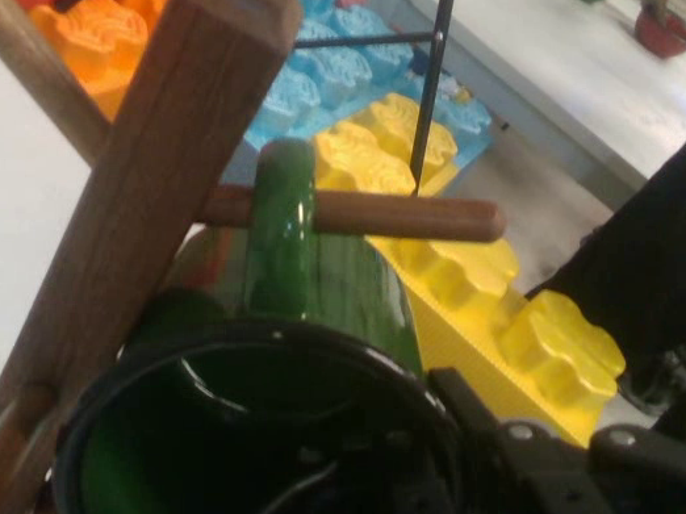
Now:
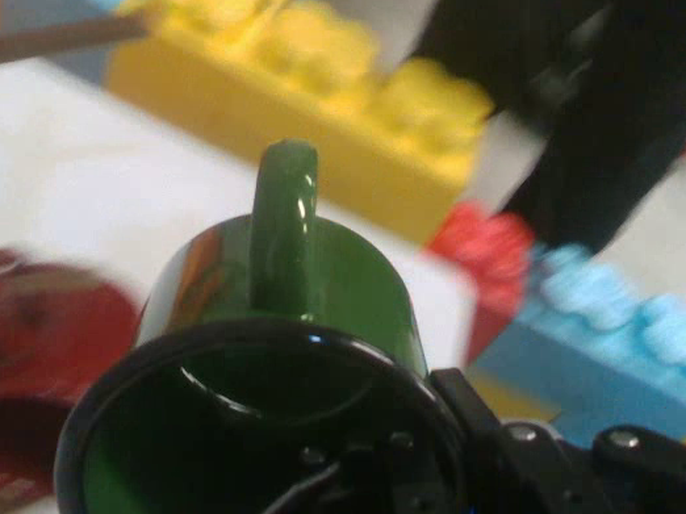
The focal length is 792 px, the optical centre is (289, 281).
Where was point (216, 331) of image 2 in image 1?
moved
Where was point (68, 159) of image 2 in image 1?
hidden
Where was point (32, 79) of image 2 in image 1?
hidden
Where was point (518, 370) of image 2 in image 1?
out of view
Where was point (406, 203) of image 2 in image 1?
hidden
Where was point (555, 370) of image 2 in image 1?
out of view
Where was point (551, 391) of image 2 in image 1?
out of view
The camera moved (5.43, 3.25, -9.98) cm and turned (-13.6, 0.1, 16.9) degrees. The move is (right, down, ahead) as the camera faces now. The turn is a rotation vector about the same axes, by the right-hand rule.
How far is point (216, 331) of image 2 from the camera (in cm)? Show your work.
Same point in image 1: it moved, so can't triangulate
Depth by eye ≈ 14.0 cm
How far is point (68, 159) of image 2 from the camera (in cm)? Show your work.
Same point in image 1: hidden, so can't triangulate
Depth by eye ≈ 56.6 cm
